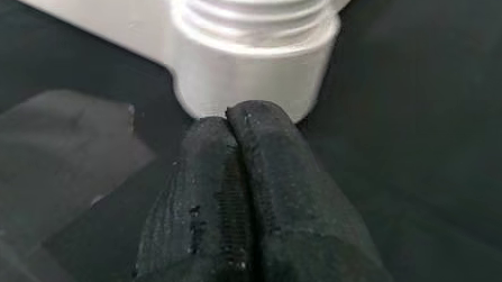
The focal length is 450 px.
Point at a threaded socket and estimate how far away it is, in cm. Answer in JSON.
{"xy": [257, 27], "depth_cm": 12.5}
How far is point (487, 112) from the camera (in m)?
0.164
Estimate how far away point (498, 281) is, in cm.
11.0
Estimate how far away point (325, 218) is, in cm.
6.1
